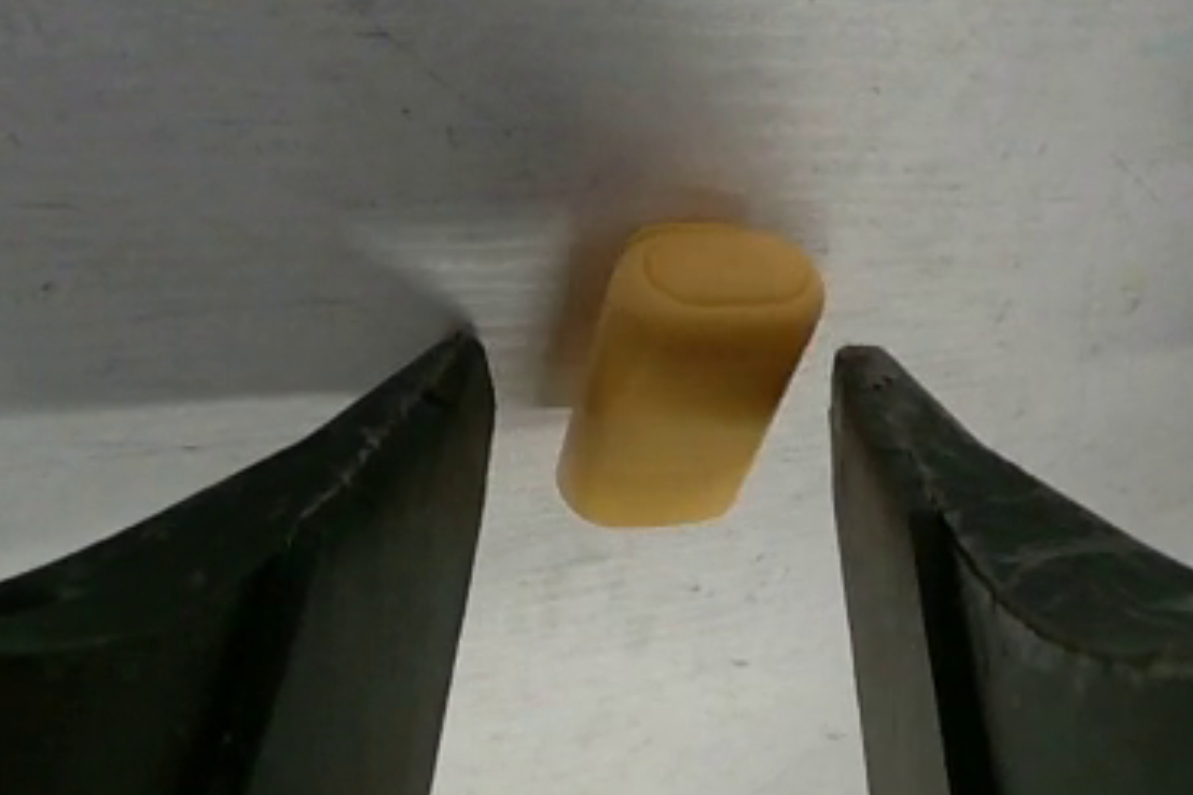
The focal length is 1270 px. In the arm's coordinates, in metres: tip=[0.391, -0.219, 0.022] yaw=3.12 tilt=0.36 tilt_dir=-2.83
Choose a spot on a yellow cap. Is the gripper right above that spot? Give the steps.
Yellow cap: pixel (712, 305)
Going straight down, the gripper lands at: (654, 371)
Gap right in the image: about 0.005 m
Gap up in the image: about 0.017 m
Image right, in the arm's axes = (cos(yaw), sin(yaw)) = (cos(3.12), sin(3.12)) = (-1.000, 0.022)
Image up, in the arm's axes = (-sin(yaw), cos(yaw)) = (-0.022, -1.000)
Move = gap right * image right + gap up * image up = 0.005 * (-1.000, 0.022) + 0.017 * (-0.022, -1.000) = (-0.005, -0.017) m
Goal = tip + move = (0.391, -0.219) + (-0.005, -0.017) = (0.386, -0.236) m
Distance to move = sqrt((-0.005)^2 + (-0.017)^2) = 0.018 m
Lined up (within 0.02 m)? 0.018 < 0.02, so yes
